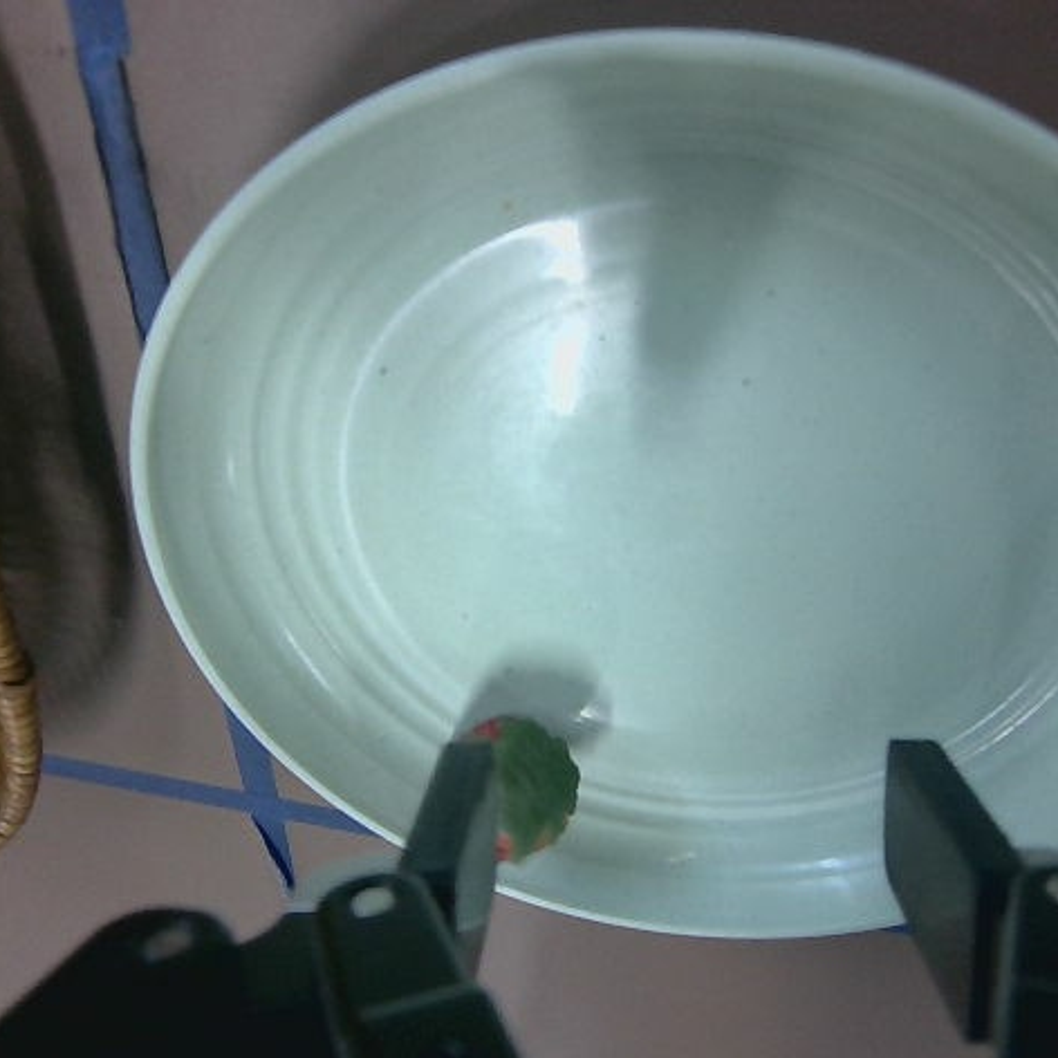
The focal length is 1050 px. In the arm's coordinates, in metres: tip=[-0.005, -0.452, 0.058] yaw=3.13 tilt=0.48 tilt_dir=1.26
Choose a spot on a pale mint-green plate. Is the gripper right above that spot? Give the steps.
Pale mint-green plate: pixel (778, 449)
Going straight down, the gripper lands at: (722, 558)
Offset right in the image ≈ 0.009 m
Offset up in the image ≈ 0.026 m
Image right, in the arm's axes = (cos(yaw), sin(yaw)) = (cos(3.13), sin(3.13)) = (-1.000, 0.012)
Image up, in the arm's axes = (-sin(yaw), cos(yaw)) = (-0.012, -1.000)
Move = offset right × image right + offset up × image up = 0.009 × (-1.000, 0.012) + 0.026 × (-0.012, -1.000) = (-0.009, -0.026) m
Goal = tip + move = (-0.005, -0.452) + (-0.009, -0.026) = (-0.014, -0.478) m
Length of the move = √((-0.009)² + (-0.026)²) = 0.028 m
Lined up (within 0.02 m)? 0.028 ≥ 0.02, so no
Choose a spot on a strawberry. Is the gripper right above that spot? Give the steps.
Strawberry: pixel (534, 785)
Going straight down, the gripper lands at: (722, 558)
Offset right in the image ≈ -0.036 m
Offset up in the image ≈ -0.049 m
Image right, in the arm's axes = (cos(yaw), sin(yaw)) = (cos(3.13), sin(3.13)) = (-1.000, 0.012)
Image up, in the arm's axes = (-sin(yaw), cos(yaw)) = (-0.012, -1.000)
Move = offset right × image right + offset up × image up = -0.036 × (-1.000, 0.012) + (-0.049) × (-0.012, -1.000) = (0.037, 0.049) m
Goal = tip + move = (-0.005, -0.452) + (0.037, 0.049) = (0.032, -0.403) m
Length of the move = √(0.037² + 0.049²) = 0.061 m
Lined up (within 0.02 m)? 0.061 ≥ 0.02, so no
